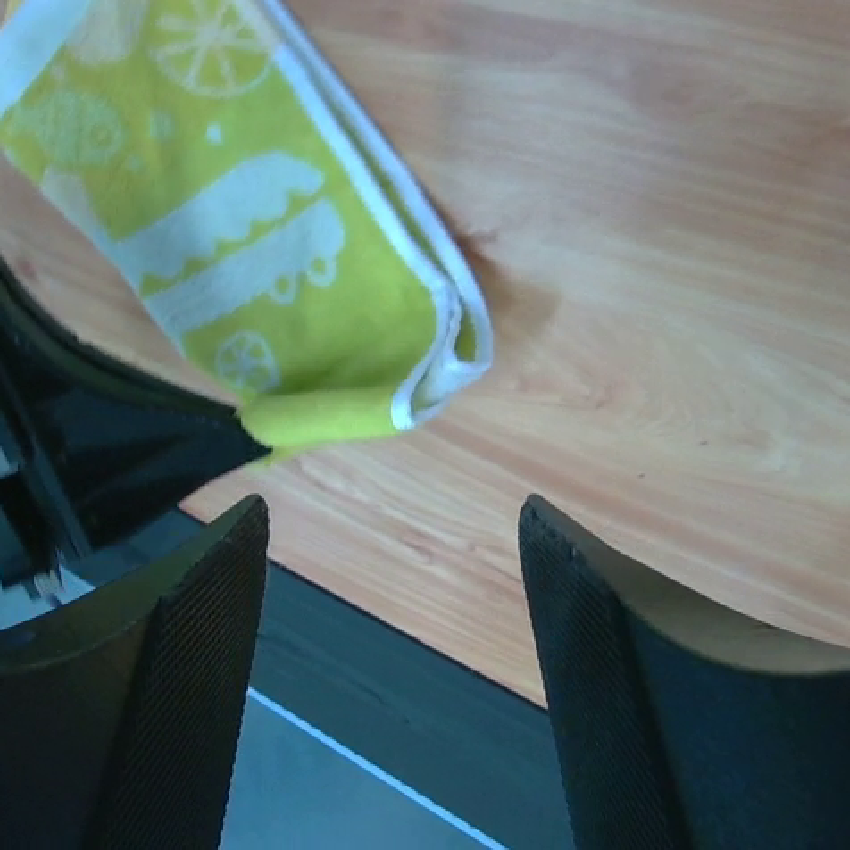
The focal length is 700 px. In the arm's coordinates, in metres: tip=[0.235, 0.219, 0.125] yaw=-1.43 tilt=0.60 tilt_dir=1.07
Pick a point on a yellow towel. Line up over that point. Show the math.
Yellow towel: pixel (183, 122)
Going straight down, the gripper lands at: (557, 335)
Gap right in the image ≈ -0.144 m
Gap up in the image ≈ 0.062 m
Image right, in the arm's axes = (cos(yaw), sin(yaw)) = (cos(-1.43), sin(-1.43)) = (0.140, -0.990)
Image up, in the arm's axes = (-sin(yaw), cos(yaw)) = (0.990, 0.140)
Move = gap right × image right + gap up × image up = -0.144 × (0.140, -0.990) + 0.062 × (0.990, 0.140) = (0.041, 0.151) m
Goal = tip + move = (0.235, 0.219) + (0.041, 0.151) = (0.276, 0.370) m
Length of the move = √(0.041² + 0.151²) = 0.156 m
Lined up to begin with (within 0.02 m)? 0.156 ≥ 0.02, so no
